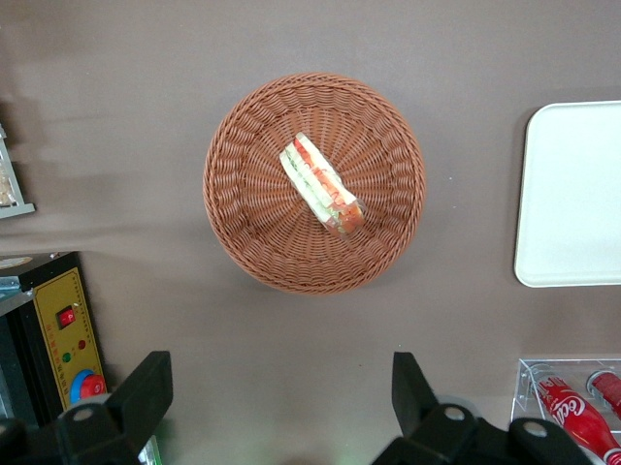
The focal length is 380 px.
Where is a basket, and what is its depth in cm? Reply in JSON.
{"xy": [268, 230], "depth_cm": 55.4}
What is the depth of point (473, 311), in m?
0.589
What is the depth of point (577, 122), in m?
0.513
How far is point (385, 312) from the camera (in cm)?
59.4
